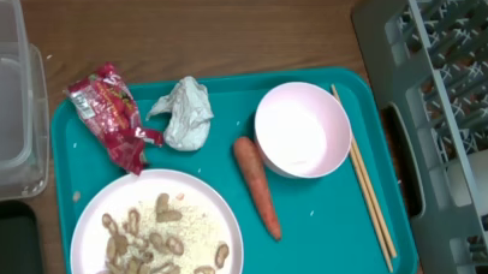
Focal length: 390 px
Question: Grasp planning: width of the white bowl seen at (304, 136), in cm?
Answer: 11.7cm

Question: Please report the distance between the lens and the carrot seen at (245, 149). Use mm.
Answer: 460mm

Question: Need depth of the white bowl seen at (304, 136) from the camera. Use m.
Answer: 0.495m

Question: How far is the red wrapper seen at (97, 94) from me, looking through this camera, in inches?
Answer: 17.2in

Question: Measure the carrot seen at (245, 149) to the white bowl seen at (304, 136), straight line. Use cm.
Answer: 8.7cm

